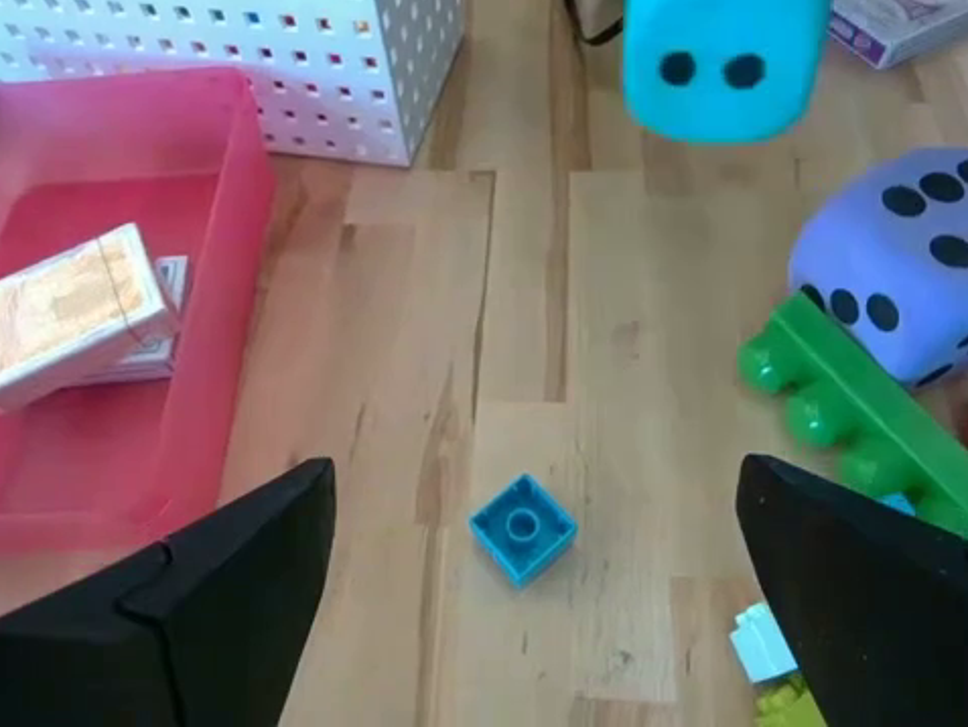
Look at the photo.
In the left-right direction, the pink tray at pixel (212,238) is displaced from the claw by 13.3 cm left.
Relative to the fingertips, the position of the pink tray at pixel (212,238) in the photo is higher.
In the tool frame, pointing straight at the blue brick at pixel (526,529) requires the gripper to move down.
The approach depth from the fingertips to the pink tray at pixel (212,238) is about 20.1 cm.
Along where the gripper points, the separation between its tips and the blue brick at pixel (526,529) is 13.8 cm.
